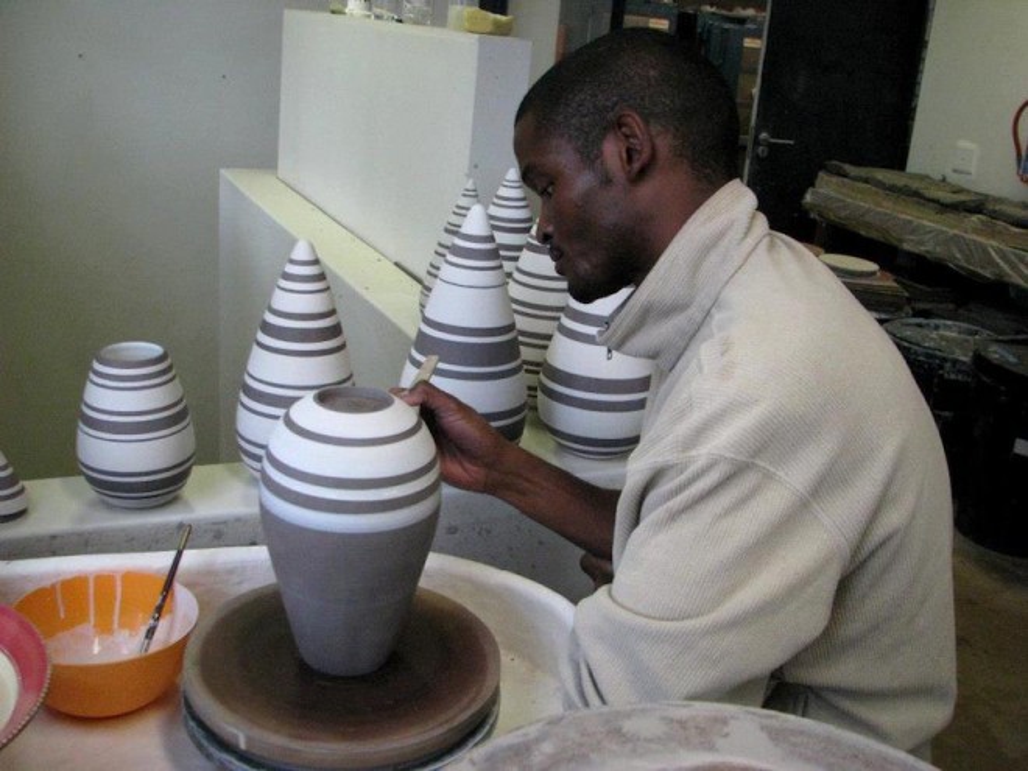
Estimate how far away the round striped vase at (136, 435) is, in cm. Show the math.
Opposite edges: (136, 340), (136, 509)
Actual size ≈ 21.3 cm
Size in pixels = 509 − 340 = 169 px
Focal length ≈ 1020 px
Distance = focal length × actual size ÷ size in pixels = 1020 × 21.3 ÷ 169 = 128.6 cm
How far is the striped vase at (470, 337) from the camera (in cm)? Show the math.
Opposite edges: (470, 209), (409, 385)
Actual size ≈ 26.5 cm
Size in pixels = √((470 − 409)² + (385 − 209)²) = 186 px
Distance = focal length × actual size ÷ size in pixels = 1020 × 26.5 ÷ 186 = 145.3 cm
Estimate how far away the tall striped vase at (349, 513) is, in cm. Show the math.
Opposite edges: (349, 385), (349, 677)
Actual size ≈ 28.2 cm
Size in pixels = 677 − 385 = 292 px
Distance = focal length × actual size ÷ size in pixels = 1020 × 28.2 ÷ 292 = 98.5 cm
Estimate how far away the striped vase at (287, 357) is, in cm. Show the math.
Opposite edges: (322, 266), (253, 476)
Actual size ≈ 29.9 cm
Size in pixels = √((322 − 253)² + (476 − 266)²) = 221 px
Distance = focal length × actual size ÷ size in pixels = 1020 × 29.9 ÷ 221 = 138.0 cm
